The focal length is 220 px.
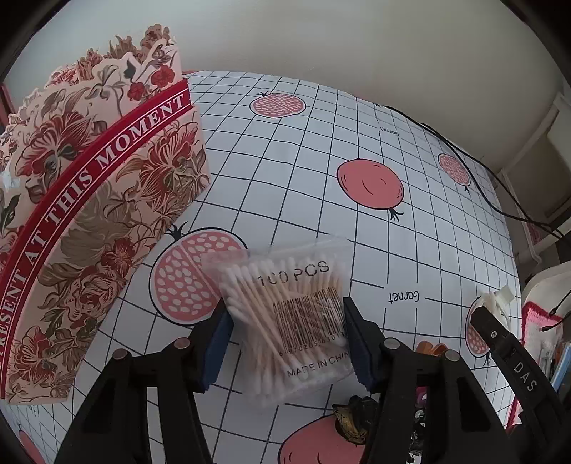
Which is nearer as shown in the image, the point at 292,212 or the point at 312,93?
the point at 292,212

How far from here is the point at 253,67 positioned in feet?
0.974

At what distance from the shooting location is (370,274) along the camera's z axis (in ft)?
0.483

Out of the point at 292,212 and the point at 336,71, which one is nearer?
the point at 292,212

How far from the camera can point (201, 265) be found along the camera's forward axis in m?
0.136

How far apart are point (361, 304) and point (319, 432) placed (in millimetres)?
91

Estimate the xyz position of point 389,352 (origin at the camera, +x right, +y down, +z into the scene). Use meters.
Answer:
(0.040, 0.041, 0.070)

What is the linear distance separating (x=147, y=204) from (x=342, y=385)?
16.1 centimetres

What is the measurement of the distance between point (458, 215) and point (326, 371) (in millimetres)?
221

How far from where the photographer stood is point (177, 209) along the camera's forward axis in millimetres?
141

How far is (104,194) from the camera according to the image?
0.075m

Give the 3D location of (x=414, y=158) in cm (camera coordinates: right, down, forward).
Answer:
(15.9, -10.7, 21.9)

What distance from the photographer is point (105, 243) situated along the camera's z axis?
89 millimetres

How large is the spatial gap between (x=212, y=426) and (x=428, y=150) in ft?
1.225

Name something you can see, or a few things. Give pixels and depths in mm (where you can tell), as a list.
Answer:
- floral gift box (82,214)
- white checked cloth (286,150): 190 mm

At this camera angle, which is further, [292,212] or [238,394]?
[292,212]

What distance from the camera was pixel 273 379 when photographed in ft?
0.315

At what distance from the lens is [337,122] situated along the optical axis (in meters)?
0.224
